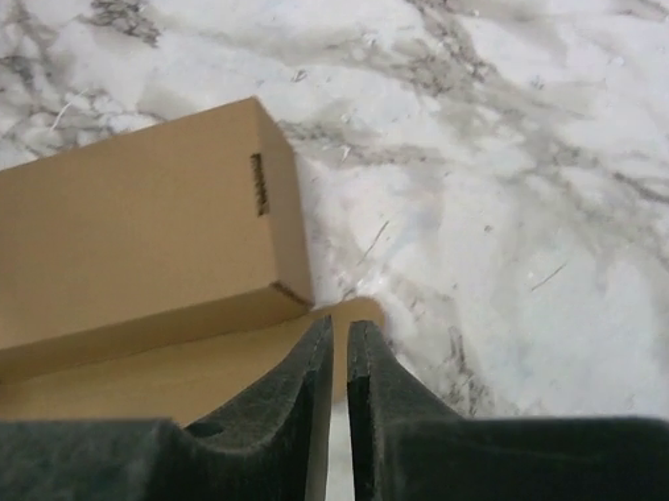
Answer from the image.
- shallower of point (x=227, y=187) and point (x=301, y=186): Point (x=227, y=187).
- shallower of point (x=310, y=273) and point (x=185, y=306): Point (x=185, y=306).
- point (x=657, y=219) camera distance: 22.7 centimetres.
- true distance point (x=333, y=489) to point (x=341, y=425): 2.8 centimetres.
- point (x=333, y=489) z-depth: 22.8 centimetres.
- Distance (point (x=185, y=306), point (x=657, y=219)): 21.2 centimetres.
